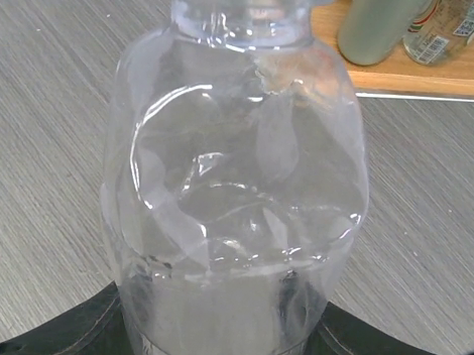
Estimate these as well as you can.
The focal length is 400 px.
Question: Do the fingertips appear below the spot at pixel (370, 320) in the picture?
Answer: No.

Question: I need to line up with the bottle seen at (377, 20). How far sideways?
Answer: 14.7 cm right, more or less.

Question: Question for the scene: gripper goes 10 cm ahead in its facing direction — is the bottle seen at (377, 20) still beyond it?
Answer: Yes.

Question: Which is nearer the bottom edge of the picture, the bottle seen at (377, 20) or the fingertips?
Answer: The fingertips are closer to the bottom edge than the bottle seen at (377, 20).

